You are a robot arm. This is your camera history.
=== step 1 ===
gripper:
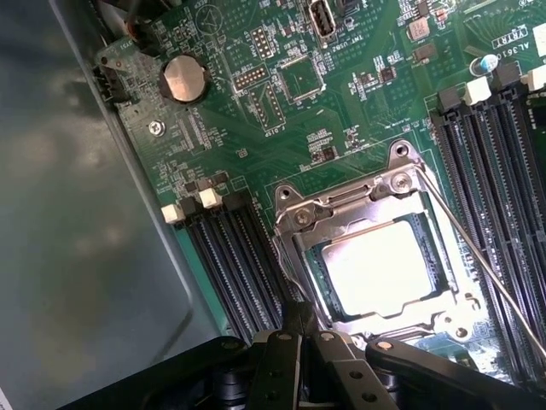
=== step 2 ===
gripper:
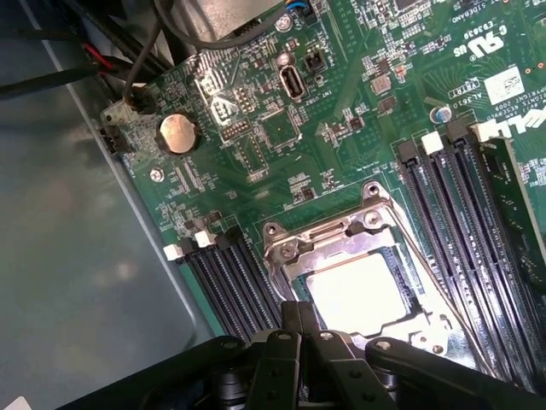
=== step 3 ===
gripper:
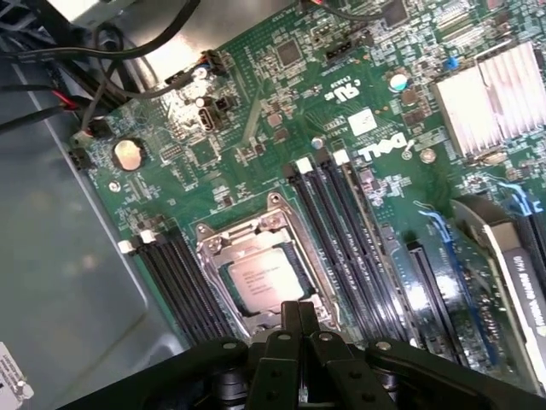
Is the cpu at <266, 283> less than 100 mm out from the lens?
no
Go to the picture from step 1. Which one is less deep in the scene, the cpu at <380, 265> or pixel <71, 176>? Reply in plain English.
It's pixel <71, 176>.
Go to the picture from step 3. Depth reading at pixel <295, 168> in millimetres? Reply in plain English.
Roughly 192 mm.
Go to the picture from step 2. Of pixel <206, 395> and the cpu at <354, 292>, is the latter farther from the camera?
yes
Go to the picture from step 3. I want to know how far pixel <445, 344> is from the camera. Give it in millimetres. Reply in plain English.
Roughly 214 mm from the viewpoint.
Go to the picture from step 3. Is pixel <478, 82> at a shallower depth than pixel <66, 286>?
yes
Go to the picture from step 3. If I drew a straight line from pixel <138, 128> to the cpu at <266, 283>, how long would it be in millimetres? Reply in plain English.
Approximately 133 mm.
